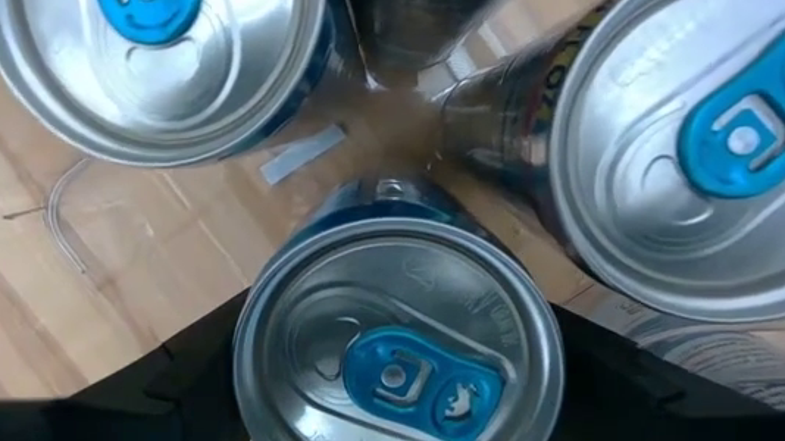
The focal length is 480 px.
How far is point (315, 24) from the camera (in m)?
0.069
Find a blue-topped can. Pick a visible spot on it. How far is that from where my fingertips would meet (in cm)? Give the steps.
Where the fingertips would meet: at (384, 296), depth ≈ 10.9 cm
Blue-topped can: at (399, 356), depth ≈ 7.2 cm
Ahead = object depth - fingertip depth = 7.2 - 10.9 = -3.7 cm
Right of the fingertips ≈ -0.1 cm
Down from the fingertips ≈ 0.3 cm
Straight-line distance = √(ahead² + right² + down²) = √((-3.7)² + (-0.1)² + 0.3²) = 3.7 cm
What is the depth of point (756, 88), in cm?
6.1
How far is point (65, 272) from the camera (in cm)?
22.7
